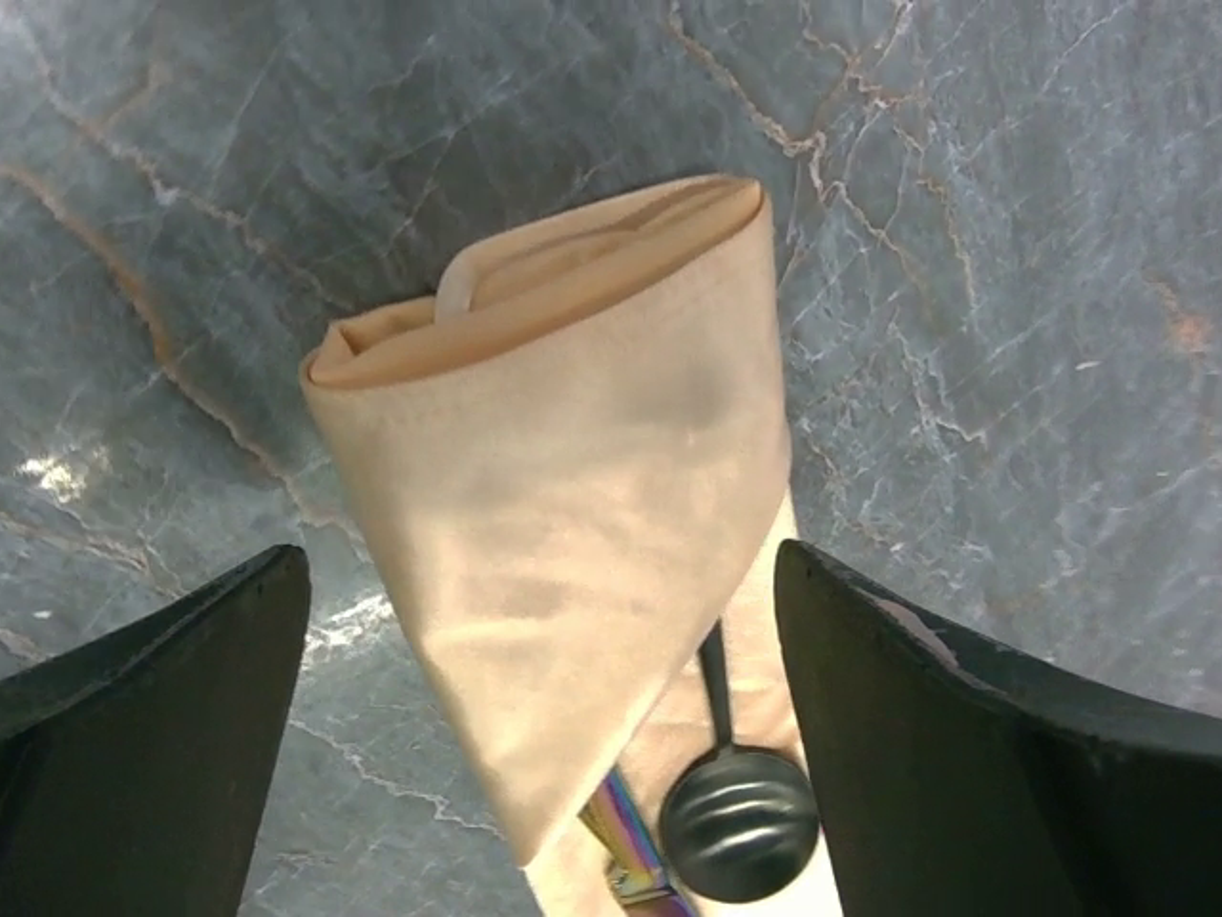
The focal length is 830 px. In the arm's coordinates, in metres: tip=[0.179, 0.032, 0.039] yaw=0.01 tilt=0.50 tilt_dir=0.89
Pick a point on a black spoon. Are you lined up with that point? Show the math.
Black spoon: at (739, 822)
Spot straight below the gripper: (520, 537)
Gap right in the image: about 0.067 m
Gap up in the image: about -0.120 m
Image right, in the arm's axes = (cos(yaw), sin(yaw)) = (cos(0.01), sin(0.01)) = (1.000, 0.010)
Image up, in the arm's axes = (-sin(yaw), cos(yaw)) = (-0.010, 1.000)
Move = gap right * image right + gap up * image up = 0.067 * (1.000, 0.010) + (-0.120) * (-0.010, 1.000) = (0.068, -0.119) m
Goal = tip + move = (0.179, 0.032) + (0.068, -0.119) = (0.247, -0.087) m
Length of the move = sqrt(0.068^2 + (-0.119)^2) = 0.137 m
Lined up (within 0.02 m)? 0.137 >= 0.02, so no
